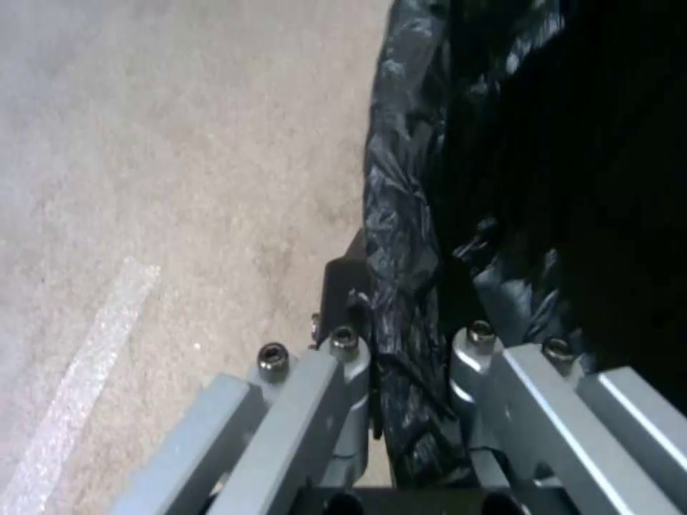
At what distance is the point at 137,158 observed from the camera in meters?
0.43

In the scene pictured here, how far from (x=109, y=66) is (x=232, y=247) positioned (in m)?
0.30

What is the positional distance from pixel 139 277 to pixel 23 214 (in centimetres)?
17.8

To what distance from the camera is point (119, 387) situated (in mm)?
345

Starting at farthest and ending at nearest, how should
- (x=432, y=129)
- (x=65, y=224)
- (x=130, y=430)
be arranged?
(x=65, y=224) → (x=130, y=430) → (x=432, y=129)

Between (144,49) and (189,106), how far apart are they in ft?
0.38

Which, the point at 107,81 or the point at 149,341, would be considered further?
the point at 107,81

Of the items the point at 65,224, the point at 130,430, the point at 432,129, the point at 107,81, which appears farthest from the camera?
the point at 107,81

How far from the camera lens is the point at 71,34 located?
1.676 ft

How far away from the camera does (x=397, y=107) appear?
0.406ft

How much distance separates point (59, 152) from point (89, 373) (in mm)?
236

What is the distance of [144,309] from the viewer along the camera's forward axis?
368 mm

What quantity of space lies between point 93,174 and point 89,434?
0.23 m

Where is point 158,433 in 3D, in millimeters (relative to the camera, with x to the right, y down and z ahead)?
(-174, 122, 329)

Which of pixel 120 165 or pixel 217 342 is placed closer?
pixel 217 342

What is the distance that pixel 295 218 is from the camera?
386 millimetres

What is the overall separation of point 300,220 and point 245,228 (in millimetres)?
62

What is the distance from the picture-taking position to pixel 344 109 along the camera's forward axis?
16.83 inches

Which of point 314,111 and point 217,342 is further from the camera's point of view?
point 314,111

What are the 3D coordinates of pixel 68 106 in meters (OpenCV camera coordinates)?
(-0.369, -0.156, 0.469)

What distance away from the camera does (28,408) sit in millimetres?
347

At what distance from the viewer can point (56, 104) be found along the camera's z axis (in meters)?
0.47

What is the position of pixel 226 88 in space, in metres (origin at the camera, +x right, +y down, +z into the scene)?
(-0.151, -0.167, 0.453)
